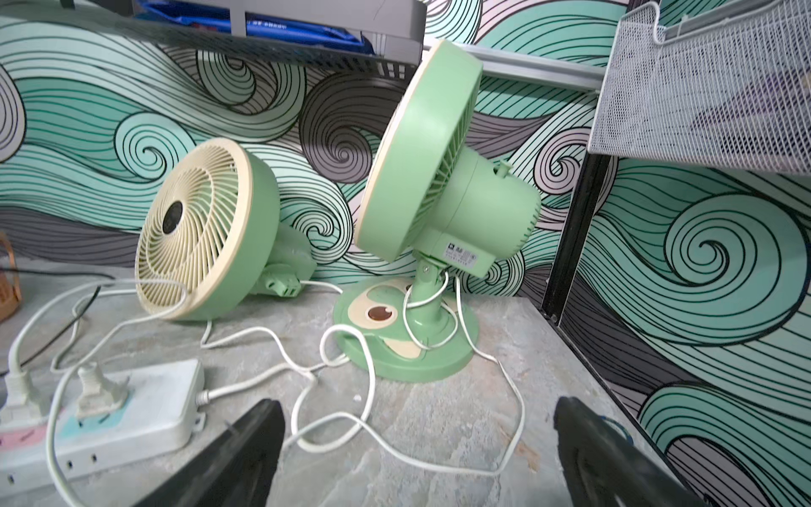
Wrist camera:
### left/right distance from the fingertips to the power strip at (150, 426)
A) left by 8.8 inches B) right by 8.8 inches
A

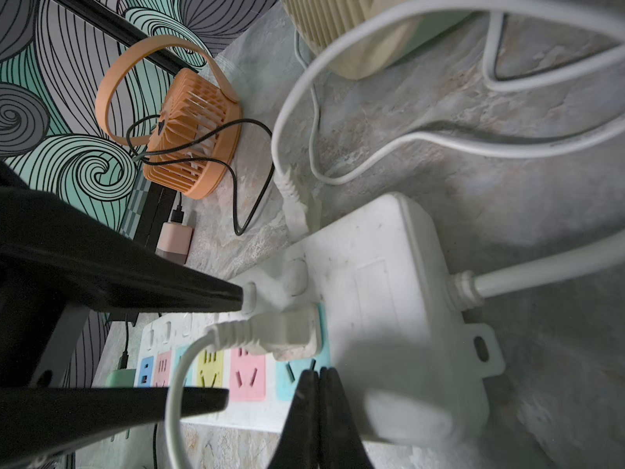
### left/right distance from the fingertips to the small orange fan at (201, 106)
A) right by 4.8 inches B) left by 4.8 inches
B

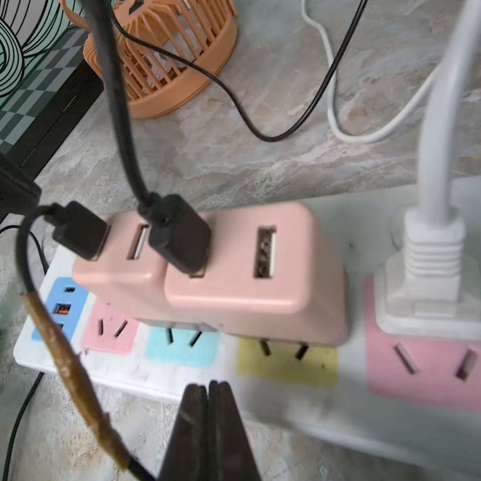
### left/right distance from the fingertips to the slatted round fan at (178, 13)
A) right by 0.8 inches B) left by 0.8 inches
B

